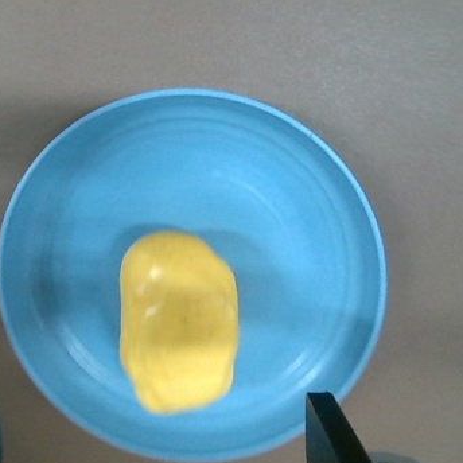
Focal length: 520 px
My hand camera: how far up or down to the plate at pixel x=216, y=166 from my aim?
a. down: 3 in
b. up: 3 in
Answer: b
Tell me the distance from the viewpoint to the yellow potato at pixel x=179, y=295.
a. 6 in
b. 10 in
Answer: b
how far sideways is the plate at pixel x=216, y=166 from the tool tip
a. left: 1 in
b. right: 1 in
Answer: b
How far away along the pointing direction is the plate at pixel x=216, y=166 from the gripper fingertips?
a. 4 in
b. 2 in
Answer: a
